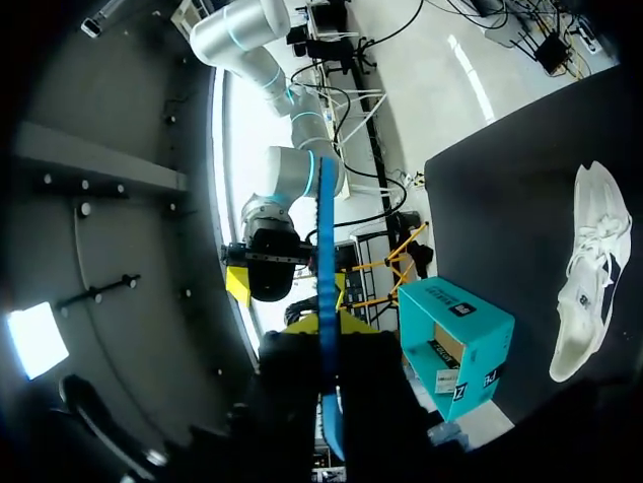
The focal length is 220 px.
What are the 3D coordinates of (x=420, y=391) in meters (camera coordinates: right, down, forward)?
(1.433, 2.229, 2.331)

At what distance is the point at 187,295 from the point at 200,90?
3590 mm

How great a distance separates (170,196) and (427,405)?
4.923 meters

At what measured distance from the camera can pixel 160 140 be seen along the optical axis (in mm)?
2435

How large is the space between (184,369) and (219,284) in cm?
156.3

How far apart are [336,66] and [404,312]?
3583 mm

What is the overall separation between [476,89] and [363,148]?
2.325 m

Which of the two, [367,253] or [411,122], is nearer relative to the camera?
[411,122]

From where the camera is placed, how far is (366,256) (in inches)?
123.21

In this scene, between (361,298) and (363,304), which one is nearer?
(363,304)

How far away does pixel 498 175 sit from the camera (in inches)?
12.37

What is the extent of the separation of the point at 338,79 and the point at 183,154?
2.849 meters

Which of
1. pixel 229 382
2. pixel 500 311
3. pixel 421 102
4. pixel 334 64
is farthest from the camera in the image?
pixel 229 382

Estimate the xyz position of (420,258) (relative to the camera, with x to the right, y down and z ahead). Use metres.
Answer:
(1.160, 0.202, 2.322)

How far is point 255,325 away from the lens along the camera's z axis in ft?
11.111

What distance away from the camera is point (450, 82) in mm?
1029

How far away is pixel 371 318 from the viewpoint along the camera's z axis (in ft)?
9.585

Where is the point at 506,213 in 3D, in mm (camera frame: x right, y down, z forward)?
(380, -54, 314)

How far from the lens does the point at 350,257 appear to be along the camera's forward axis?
2.783 meters

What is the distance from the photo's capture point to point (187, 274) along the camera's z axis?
3.015 meters

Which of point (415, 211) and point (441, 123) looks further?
point (415, 211)

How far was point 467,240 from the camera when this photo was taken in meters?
0.482

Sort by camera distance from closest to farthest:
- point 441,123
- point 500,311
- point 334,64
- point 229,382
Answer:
point 500,311
point 441,123
point 334,64
point 229,382
